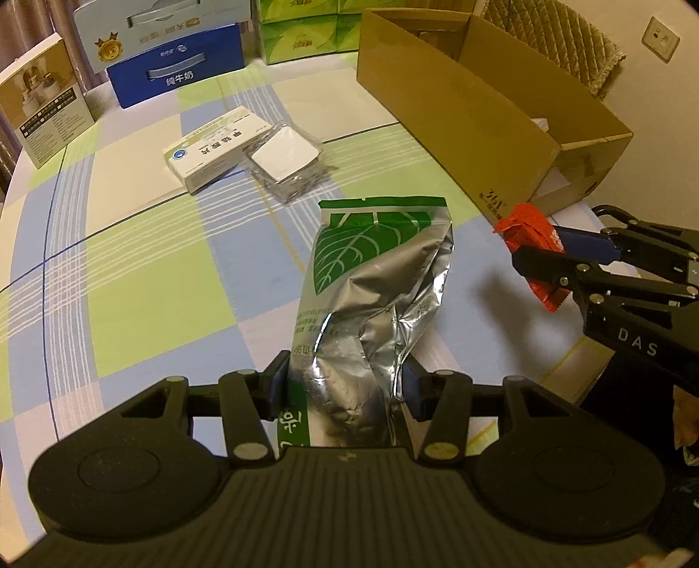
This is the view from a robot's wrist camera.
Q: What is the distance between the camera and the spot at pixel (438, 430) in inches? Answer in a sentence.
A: The distance between the lens and the spot at pixel (438, 430) is 2.7 inches.
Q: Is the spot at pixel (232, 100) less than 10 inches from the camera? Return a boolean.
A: false
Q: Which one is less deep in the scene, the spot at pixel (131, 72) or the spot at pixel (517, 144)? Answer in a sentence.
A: Out of the spot at pixel (131, 72) and the spot at pixel (517, 144), closest to the camera is the spot at pixel (517, 144).
